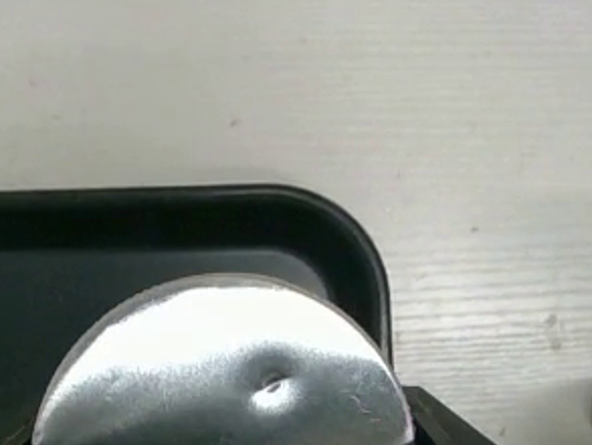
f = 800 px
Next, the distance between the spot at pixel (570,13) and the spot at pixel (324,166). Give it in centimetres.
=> About 11.0 centimeters.
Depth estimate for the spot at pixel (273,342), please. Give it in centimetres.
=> About 11.6 centimeters.
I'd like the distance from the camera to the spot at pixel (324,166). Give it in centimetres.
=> About 28.9 centimeters.
